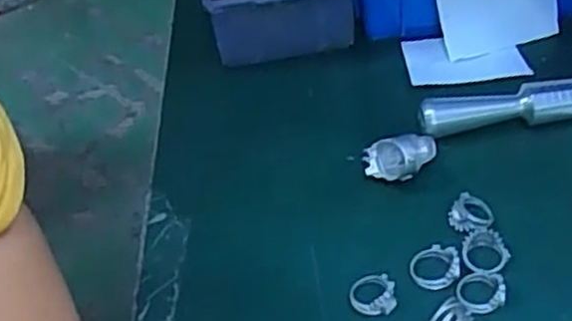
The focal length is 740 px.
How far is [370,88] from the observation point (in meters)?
0.46

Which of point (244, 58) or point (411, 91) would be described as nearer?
point (411, 91)

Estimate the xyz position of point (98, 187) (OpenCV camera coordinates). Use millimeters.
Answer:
(-364, 53, 1449)

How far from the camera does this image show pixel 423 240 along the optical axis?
362mm

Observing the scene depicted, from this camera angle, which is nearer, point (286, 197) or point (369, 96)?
point (286, 197)

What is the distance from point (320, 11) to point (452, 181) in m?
0.14

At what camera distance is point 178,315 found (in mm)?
356

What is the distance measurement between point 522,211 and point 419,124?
7.5cm

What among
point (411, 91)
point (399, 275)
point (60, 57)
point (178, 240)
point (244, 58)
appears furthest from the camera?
point (60, 57)

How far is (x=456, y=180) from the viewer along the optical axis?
0.40 metres

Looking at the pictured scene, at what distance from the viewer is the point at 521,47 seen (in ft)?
1.52

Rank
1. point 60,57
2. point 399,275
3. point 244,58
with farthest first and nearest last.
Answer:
1. point 60,57
2. point 244,58
3. point 399,275

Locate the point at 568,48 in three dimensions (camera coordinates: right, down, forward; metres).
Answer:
(0.177, -0.070, 0.459)

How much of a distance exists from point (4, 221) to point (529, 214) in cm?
24.7

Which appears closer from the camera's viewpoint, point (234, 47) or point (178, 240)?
point (178, 240)

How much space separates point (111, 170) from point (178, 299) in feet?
3.90

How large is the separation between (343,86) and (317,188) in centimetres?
8.8

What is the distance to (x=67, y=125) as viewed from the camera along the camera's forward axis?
5.522 feet

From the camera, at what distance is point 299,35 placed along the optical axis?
474 millimetres

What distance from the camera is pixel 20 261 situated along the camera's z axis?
26.9 centimetres

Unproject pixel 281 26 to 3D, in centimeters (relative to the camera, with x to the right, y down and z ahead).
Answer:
(-0.3, -8.4, 46.6)

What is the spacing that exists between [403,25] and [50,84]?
1.49 metres

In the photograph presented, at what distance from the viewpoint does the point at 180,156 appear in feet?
1.46
